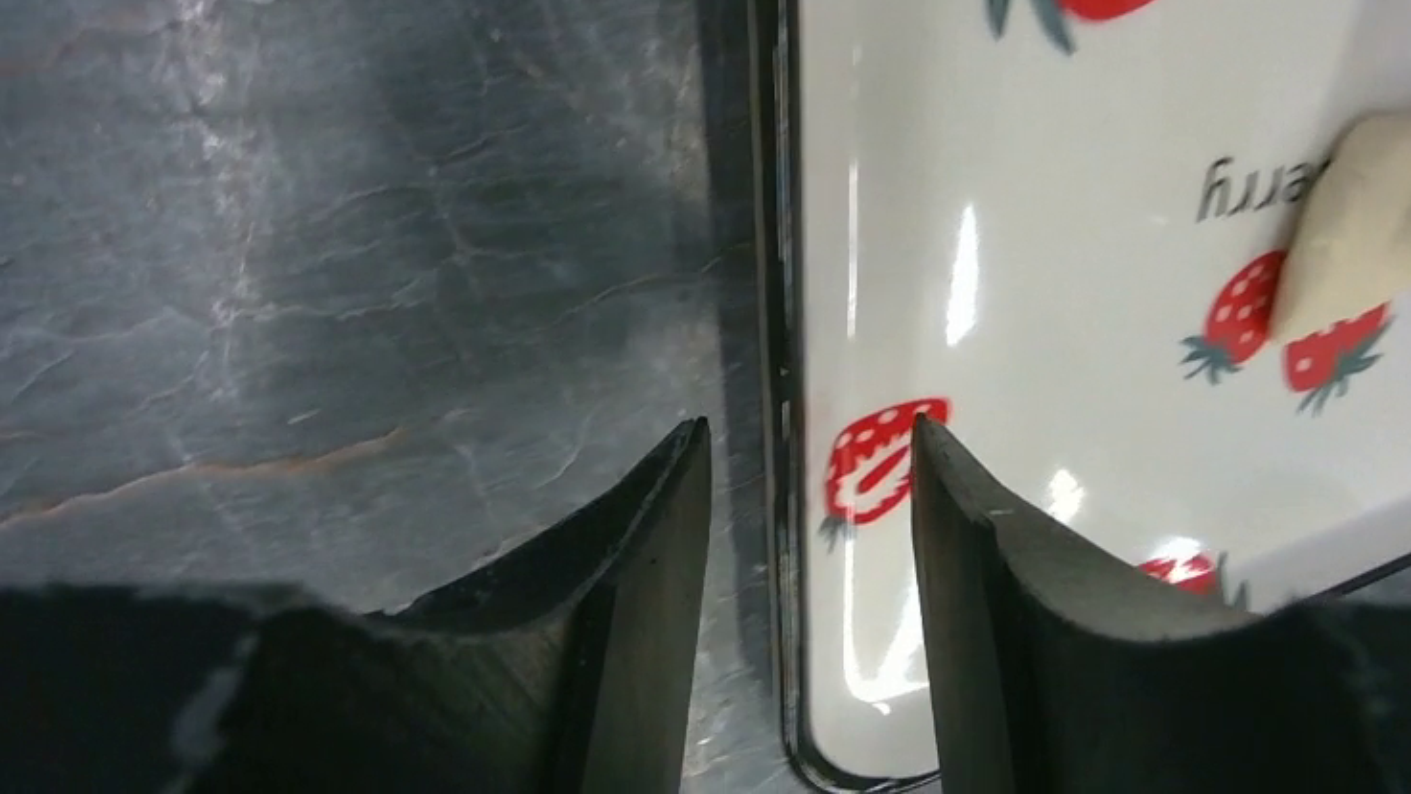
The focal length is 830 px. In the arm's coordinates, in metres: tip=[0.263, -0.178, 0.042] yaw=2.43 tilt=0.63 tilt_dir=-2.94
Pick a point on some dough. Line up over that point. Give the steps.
Dough: at (1387, 204)
Going straight down, the gripper lands at: (745, 366)
Error right in the image ≈ 0.183 m
Error up in the image ≈ 0.021 m
Image right, in the arm's axes = (cos(yaw), sin(yaw)) = (cos(2.43), sin(2.43)) = (-0.757, 0.653)
Image up, in the arm's axes = (-sin(yaw), cos(yaw)) = (-0.653, -0.757)
Move = error right × image right + error up × image up = 0.183 × (-0.757, 0.653) + 0.021 × (-0.653, -0.757) = (-0.152, 0.104) m
New position = tip + move = (0.263, -0.178) + (-0.152, 0.104) = (0.111, -0.074) m
Length of the move = √((-0.152)² + 0.104²) = 0.184 m
Already lined up (within 0.02 m)? 0.184 ≥ 0.02, so no
